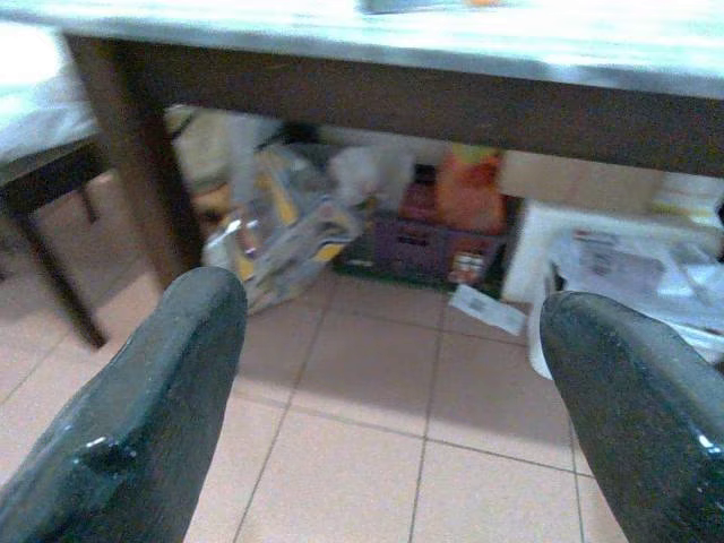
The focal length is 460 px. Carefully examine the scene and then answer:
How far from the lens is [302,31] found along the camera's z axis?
15.18 inches

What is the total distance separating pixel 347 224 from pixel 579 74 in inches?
26.66

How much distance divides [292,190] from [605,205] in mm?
636

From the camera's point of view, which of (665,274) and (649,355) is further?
(665,274)

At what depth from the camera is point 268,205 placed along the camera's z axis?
0.948 meters

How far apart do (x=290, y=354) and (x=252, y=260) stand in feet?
0.716

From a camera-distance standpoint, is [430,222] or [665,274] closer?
[665,274]

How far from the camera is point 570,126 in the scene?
0.412 metres

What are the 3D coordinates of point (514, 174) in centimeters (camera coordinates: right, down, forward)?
(29.9, -19.5, 92.3)

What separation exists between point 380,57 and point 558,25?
17.1 cm

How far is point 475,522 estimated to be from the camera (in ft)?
2.521

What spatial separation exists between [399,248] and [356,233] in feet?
0.459

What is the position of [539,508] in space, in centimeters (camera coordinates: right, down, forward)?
(29.8, 40.6, 78.6)

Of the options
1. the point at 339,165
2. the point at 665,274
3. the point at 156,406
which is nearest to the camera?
the point at 156,406

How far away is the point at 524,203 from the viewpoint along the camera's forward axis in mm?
976

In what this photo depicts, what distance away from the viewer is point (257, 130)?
0.982 meters

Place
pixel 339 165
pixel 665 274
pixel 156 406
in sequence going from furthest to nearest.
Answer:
pixel 339 165 > pixel 665 274 > pixel 156 406

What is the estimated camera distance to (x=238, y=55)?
0.442 m

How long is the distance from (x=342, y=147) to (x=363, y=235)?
211mm

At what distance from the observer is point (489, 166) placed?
0.976 m

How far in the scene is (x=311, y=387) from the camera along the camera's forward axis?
936 mm

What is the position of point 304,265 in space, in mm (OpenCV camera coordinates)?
(-131, -14, 999)
